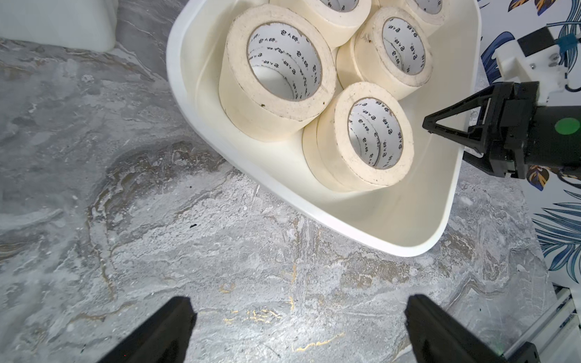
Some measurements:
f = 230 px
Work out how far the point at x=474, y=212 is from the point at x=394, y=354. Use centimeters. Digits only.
27.9
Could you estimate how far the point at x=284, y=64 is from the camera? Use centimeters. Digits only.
26.4
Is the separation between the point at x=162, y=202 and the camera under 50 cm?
Yes.
